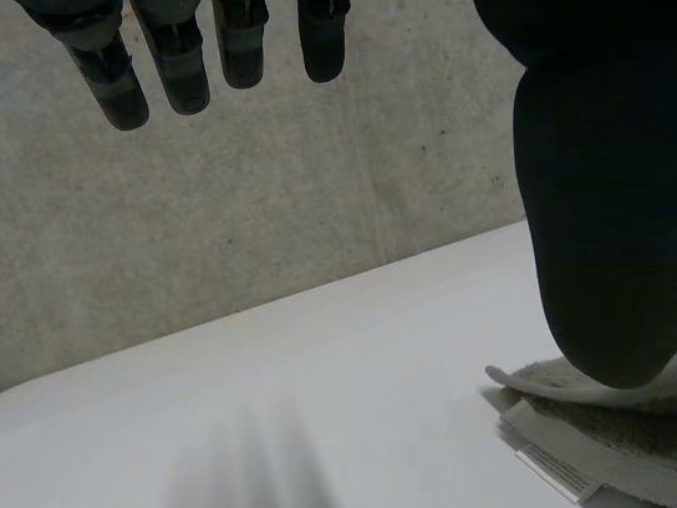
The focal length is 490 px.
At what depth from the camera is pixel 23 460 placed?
0.414 metres

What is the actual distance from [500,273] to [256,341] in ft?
0.972

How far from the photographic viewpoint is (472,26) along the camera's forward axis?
719 mm

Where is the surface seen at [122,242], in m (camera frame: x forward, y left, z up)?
(0.636, 0.281, 0.015)

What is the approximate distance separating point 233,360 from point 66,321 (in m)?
0.270

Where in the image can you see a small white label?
[551, 471]

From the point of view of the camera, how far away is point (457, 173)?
2.457ft

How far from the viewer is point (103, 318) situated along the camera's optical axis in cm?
64.5

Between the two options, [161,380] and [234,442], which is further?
[161,380]

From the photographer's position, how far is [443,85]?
721 mm

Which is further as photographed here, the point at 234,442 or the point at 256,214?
the point at 256,214

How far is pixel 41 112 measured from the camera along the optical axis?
587 millimetres

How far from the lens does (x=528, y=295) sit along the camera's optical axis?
0.498 meters

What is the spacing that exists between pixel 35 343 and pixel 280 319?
0.323 metres

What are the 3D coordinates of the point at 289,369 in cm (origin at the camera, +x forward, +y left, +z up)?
(46.2, 4.7, -11.0)

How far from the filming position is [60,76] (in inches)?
23.12

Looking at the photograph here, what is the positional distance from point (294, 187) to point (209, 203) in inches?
4.62
